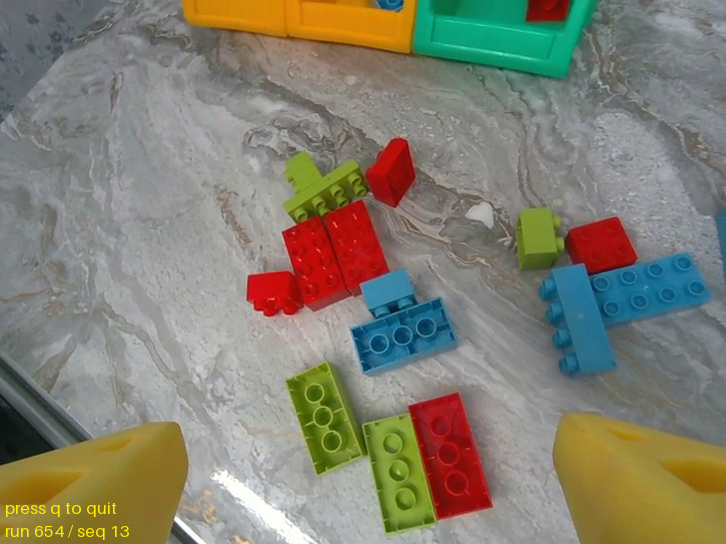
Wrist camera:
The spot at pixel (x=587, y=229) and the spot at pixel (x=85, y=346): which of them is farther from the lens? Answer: spot at pixel (x=85, y=346)
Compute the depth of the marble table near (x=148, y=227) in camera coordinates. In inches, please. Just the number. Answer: 15.4
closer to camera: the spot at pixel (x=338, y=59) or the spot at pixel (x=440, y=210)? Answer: spot at pixel (x=440, y=210)
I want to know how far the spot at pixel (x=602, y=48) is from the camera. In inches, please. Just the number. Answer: 13.8
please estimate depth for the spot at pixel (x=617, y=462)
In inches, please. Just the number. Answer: 2.8
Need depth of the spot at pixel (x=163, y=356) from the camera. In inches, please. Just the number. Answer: 13.5
